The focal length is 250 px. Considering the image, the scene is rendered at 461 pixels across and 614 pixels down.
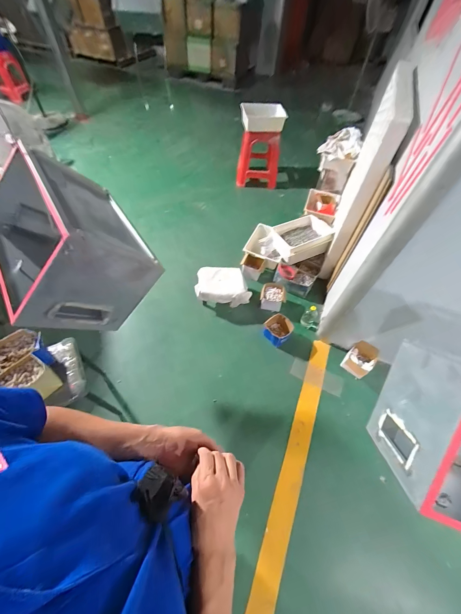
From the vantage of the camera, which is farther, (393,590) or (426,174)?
(393,590)

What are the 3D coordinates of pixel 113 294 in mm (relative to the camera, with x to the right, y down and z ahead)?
(-362, -37, 788)

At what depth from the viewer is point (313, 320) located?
5.331 feet

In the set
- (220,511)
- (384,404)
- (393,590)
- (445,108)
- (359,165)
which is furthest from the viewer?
(359,165)

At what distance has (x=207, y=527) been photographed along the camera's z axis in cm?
32.0

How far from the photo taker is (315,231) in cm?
193.9

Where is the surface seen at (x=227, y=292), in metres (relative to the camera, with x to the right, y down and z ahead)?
(-0.016, -0.087, 1.543)

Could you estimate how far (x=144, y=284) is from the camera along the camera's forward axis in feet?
2.694

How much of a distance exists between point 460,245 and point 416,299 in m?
0.287

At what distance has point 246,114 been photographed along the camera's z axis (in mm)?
2188

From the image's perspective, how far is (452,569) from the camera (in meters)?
1.086

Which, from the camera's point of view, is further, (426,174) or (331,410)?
(331,410)

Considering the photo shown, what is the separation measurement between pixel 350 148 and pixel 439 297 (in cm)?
152.8

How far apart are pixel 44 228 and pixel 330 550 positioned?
189.0cm

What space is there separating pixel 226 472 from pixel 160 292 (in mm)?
1387

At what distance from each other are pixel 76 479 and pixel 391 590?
154.3 centimetres

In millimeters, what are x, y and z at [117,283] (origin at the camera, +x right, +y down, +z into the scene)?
(-337, -70, 759)

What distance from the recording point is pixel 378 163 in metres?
1.226

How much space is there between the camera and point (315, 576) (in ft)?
3.774

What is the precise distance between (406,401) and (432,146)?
0.849 metres

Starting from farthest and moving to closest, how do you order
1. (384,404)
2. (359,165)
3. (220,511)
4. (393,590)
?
(359,165), (393,590), (384,404), (220,511)

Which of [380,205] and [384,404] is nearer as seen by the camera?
[384,404]

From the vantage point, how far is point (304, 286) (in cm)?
171.7
